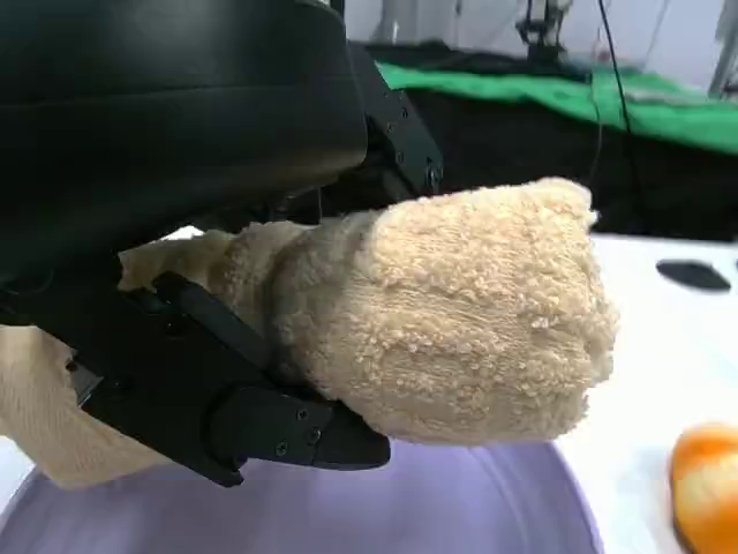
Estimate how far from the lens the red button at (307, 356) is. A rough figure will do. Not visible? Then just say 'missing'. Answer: missing
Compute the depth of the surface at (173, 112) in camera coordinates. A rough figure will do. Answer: approximately 6 cm
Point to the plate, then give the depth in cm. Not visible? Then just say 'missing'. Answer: (347, 513), 18 cm
